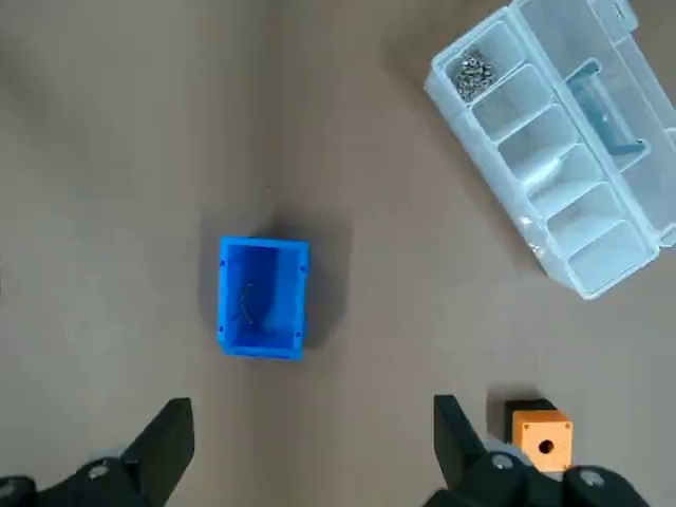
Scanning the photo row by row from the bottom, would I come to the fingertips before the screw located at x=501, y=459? No.
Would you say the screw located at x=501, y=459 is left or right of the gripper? Right, I think.
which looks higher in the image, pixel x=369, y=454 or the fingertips In the image, the fingertips appear higher than pixel x=369, y=454.
